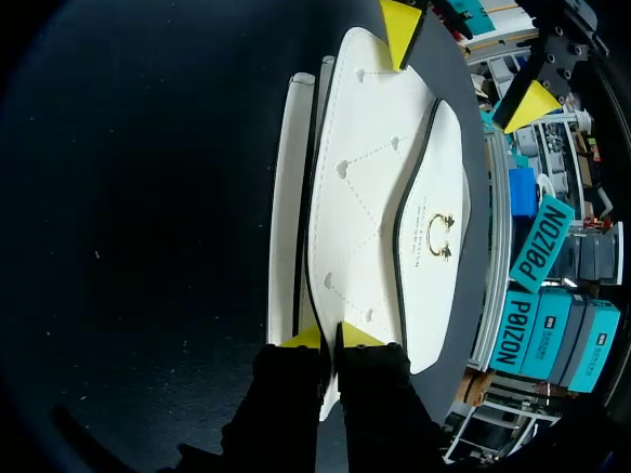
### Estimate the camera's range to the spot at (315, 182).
3.6 inches

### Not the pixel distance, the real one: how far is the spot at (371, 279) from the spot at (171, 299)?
4.0 inches

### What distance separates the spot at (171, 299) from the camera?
3.5 inches

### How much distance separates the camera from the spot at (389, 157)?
4.3 inches

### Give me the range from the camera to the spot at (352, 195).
4.0 inches

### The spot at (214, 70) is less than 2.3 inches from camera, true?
No

